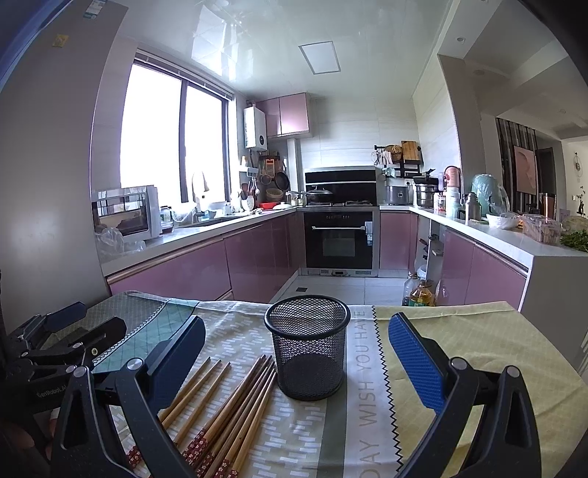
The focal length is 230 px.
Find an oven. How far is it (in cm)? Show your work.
Location: (341, 238)
Opposite edges: (305, 240), (378, 242)
Size in pixels = √((378 - 305)² + (242 - 240)²) = 73 px
Physical size ≈ 80.7 cm
Depth = focal length × physical size / size in pixels = 230 × 80.7 / 73 = 254.3 cm
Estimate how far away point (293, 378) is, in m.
0.213
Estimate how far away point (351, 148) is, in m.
2.595
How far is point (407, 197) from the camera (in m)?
2.219
